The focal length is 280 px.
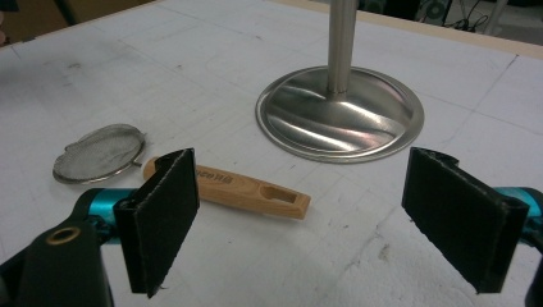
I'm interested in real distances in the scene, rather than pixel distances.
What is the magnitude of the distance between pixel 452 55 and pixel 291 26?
21.7cm

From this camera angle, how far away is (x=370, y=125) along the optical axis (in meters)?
0.219

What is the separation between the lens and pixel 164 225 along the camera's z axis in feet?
0.240

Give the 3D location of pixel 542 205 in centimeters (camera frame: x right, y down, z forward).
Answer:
(6.6, 1.3, 6.8)

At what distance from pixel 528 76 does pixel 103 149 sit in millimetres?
400

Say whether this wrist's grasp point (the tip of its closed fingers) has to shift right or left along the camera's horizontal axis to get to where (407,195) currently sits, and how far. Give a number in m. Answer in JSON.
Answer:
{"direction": "right", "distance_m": 0.040}

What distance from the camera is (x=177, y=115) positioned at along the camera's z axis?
0.268 m

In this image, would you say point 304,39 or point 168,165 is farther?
point 304,39

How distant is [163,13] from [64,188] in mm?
420

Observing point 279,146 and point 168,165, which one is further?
point 279,146

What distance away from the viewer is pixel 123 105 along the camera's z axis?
29.1 centimetres

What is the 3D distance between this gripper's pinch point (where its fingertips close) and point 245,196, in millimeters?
63

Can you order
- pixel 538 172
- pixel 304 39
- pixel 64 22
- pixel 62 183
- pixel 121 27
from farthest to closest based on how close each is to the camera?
pixel 64 22
pixel 121 27
pixel 304 39
pixel 62 183
pixel 538 172

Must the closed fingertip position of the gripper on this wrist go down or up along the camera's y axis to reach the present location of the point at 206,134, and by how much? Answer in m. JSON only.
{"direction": "up", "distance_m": 0.022}

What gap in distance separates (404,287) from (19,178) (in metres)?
0.286

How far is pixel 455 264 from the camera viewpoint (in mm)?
77

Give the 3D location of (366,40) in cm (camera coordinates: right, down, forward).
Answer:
(12.3, -14.5, 35.6)

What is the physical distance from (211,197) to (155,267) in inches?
4.29

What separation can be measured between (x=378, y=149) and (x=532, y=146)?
0.365ft

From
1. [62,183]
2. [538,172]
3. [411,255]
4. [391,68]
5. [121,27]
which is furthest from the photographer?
[121,27]

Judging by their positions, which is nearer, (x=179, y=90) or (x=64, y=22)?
(x=179, y=90)

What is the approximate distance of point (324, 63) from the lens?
32.0 cm

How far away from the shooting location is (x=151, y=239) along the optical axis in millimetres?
67

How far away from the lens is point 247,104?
0.893 feet

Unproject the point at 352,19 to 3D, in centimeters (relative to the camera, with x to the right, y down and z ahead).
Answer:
(5.9, -9.6, 20.0)

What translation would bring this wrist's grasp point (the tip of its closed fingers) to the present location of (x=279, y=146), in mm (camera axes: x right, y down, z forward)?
(-2, -12, 112)

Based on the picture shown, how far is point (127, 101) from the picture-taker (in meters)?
0.296
